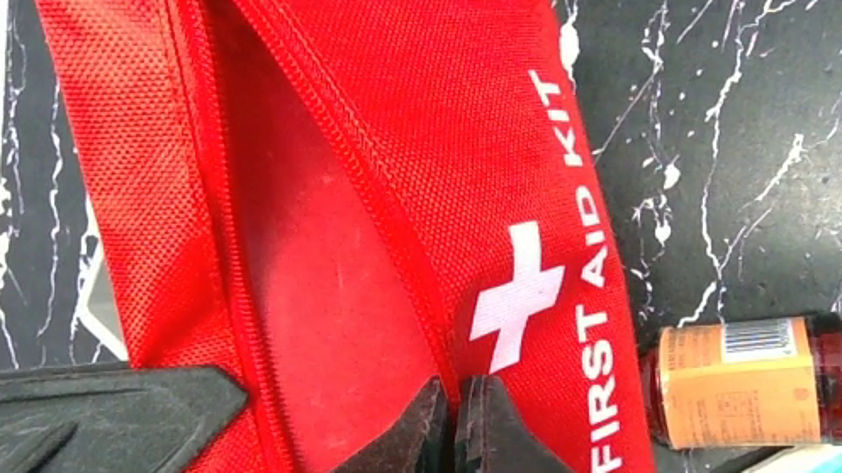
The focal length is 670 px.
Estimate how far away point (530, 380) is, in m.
0.152
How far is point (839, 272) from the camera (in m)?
0.240
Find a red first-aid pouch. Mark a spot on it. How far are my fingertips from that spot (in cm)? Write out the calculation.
Where the fingertips would meet: at (458, 388), depth: about 14.9 cm
Red first-aid pouch: at (240, 155), depth: about 14.3 cm
Forward = object depth - fingertip depth = 14.3 - 14.9 = -0.6 cm
Right of the fingertips: about -4.7 cm
Down from the fingertips: about -5.1 cm
Straight-line distance = sqrt(forward^2 + right^2 + down^2) = sqrt((-0.6)^2 + (-4.7)^2 + (-5.1)^2) = 7.0 cm
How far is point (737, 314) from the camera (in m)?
0.256
